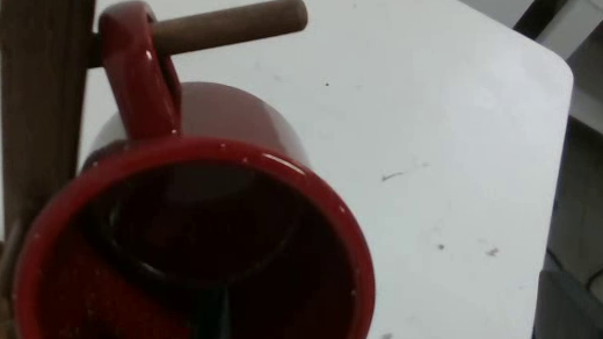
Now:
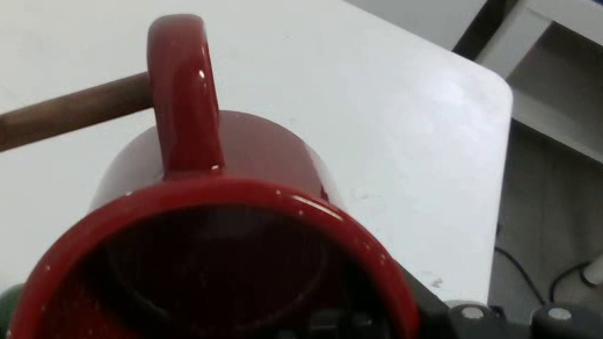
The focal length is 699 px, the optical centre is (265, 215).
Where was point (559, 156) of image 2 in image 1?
out of view
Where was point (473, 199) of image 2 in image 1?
[531, 174]
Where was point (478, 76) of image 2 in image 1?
[540, 56]
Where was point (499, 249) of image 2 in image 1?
hidden
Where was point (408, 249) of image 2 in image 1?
[466, 217]
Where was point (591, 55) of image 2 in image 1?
out of view
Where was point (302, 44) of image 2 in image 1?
[368, 14]
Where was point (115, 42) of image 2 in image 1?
[189, 1]
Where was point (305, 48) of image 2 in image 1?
[371, 18]
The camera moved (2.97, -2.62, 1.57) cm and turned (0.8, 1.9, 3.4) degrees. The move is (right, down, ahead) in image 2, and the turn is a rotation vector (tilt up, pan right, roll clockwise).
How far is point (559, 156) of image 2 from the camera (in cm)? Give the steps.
Match in image 1: out of view, so can't triangulate
Depth ≈ 156.2 cm
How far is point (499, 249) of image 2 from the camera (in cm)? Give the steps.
Match in image 1: hidden, so can't triangulate
Depth ≈ 135.0 cm
